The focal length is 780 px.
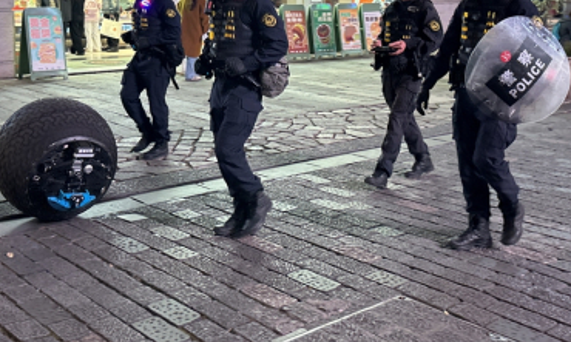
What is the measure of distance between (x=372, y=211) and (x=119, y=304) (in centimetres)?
252

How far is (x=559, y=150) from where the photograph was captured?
8.57 meters

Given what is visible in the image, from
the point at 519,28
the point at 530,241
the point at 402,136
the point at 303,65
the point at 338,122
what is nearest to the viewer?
the point at 519,28

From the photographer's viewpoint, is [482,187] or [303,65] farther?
[303,65]

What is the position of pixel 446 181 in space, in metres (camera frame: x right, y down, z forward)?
(1.46, 0.09, 7.22)

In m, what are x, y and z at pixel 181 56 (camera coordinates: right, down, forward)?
(-1.05, -1.15, 7.71)

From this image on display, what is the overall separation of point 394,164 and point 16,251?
371 centimetres

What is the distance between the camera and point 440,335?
3.97m

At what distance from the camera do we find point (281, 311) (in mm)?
4196

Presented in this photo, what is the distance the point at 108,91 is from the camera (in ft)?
39.9

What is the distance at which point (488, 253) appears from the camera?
5.28 m

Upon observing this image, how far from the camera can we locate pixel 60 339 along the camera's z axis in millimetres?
3762

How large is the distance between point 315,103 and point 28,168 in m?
6.69

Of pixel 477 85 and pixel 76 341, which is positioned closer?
pixel 76 341

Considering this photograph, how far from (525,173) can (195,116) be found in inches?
175

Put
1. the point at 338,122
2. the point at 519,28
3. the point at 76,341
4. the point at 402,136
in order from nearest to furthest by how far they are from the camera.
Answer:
the point at 76,341, the point at 519,28, the point at 402,136, the point at 338,122

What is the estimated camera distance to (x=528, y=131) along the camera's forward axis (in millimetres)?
9588

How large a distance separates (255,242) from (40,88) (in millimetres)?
8078

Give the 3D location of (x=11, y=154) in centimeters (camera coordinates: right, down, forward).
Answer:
(-188, -11, 521)

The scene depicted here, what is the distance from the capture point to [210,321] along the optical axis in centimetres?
404

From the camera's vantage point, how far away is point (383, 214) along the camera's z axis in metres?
6.06

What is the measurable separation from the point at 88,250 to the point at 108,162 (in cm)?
83

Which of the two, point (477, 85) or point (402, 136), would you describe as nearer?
point (477, 85)
